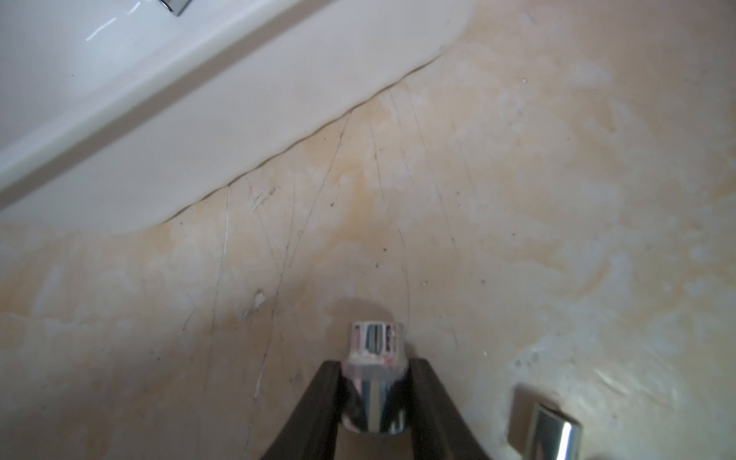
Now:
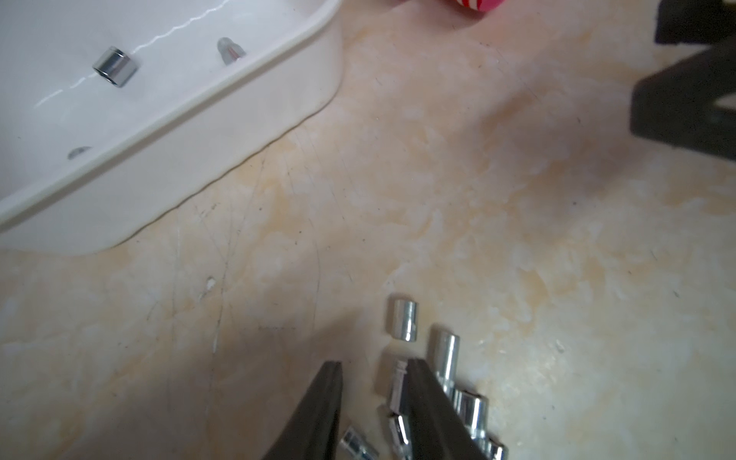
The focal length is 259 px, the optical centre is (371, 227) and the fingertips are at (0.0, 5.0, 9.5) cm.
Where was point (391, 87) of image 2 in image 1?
[555, 28]
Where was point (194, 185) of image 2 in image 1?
[249, 162]
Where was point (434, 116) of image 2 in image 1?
[632, 84]
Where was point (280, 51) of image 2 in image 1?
out of view
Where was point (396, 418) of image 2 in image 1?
out of view
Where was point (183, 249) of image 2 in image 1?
[230, 244]
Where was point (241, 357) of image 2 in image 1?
[288, 416]
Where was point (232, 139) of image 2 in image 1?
[306, 98]
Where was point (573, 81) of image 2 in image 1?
out of view
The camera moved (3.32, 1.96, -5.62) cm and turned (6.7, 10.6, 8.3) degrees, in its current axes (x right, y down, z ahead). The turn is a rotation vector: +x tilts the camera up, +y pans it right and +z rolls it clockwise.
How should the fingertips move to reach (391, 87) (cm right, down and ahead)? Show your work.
In image 1: (555, 28)
Lens distortion: small
Without the rotation = (555, 28) rotated by (-6.7, -10.6, -8.3) degrees = (458, 70)
Disparity in x = 458 - 391 = 67 px
Pixels from centre = 458 - 371 = 87 px
Depth = (focal length · move right - pixels from centre · move ahead) / disparity = (259 · 3.32 - 87 · (-5.62)) / 67 = (859.88 - (-488.94)) / 67 = 1348.82 / 67 = 20.1 cm
Right of the camera ≈ 1.6 cm
Down from the camera ≈ -10.2 cm
Offset = (right, down, depth) - fingertips = (1.6, -10.2, 20.1) - (0.0, 5.0, 9.5) = (1.6, -15.2, 10.6) cm
Between the fingers? no
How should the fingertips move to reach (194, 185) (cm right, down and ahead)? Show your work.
In image 1: (249, 162)
Lens distortion: small
Without the rotation = (249, 162) rotated by (-6.7, -10.6, -8.3) degrees = (180, 211)
Disparity in y = 211 - 185 = 26 px
Pixels from centre = 211 - 227 = -16 px
Depth = (focal length · move down - pixels from centre · move ahead) / disparity = (259 · 1.96 - (-16) · (-5.62)) / 26 = (507.64 - 89.92) / 26 = 417.72 / 26 = 16.1 cm
Right of the camera ≈ -11.0 cm
Down from the camera ≈ -2.4 cm
Offset = (right, down, depth) - fingertips = (-11.0, -2.4, 16.1) - (0.0, 5.0, 9.5) = (-11.0, -7.4, 6.6) cm
Between the fingers? no
